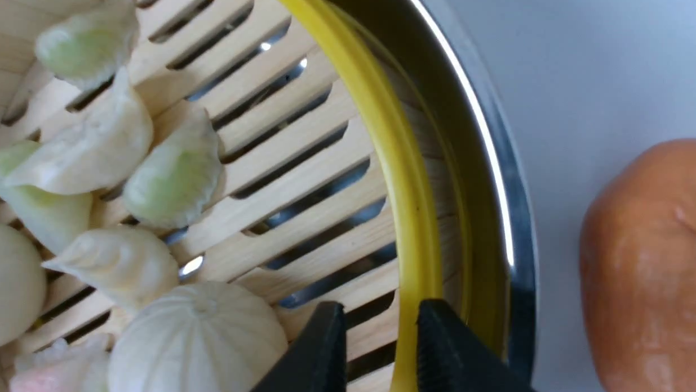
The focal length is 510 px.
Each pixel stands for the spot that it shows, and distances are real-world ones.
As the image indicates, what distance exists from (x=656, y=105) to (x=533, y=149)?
0.05 metres

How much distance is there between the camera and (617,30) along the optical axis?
0.641 ft

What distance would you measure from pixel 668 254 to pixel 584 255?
3.1 cm

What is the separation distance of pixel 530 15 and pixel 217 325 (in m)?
0.17

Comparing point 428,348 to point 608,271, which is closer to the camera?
point 428,348

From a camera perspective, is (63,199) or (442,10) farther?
(63,199)

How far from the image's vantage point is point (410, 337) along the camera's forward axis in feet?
0.39

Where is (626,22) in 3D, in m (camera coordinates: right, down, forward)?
(0.106, -0.066, 0.195)

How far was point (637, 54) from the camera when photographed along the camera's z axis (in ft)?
0.63

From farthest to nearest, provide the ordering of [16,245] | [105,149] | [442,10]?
1. [16,245]
2. [105,149]
3. [442,10]

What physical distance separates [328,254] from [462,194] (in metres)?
0.05

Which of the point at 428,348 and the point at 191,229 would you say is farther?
the point at 191,229

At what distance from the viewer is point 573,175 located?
199 mm

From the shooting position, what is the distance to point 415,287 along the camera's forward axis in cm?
12.2

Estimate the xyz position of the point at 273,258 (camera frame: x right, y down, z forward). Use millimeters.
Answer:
(-25, 21, 172)

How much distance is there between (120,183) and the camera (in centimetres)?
19.4

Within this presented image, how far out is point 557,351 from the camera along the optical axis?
200 millimetres

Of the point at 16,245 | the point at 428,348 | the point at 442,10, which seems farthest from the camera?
the point at 16,245

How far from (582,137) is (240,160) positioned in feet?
0.43

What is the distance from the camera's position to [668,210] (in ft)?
0.47

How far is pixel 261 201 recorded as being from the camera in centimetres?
17.6

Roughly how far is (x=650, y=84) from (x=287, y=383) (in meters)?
0.18

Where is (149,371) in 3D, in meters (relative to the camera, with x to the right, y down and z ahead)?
(-0.055, 0.049, 0.143)
